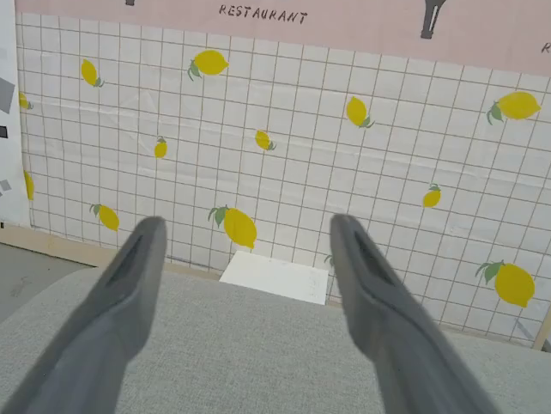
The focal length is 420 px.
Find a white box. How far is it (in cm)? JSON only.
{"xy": [275, 277], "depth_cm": 92.7}
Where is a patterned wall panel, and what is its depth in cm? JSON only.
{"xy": [327, 103], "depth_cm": 85.9}
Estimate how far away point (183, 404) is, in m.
0.316
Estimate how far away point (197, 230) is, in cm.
103.7
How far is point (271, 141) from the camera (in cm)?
91.4
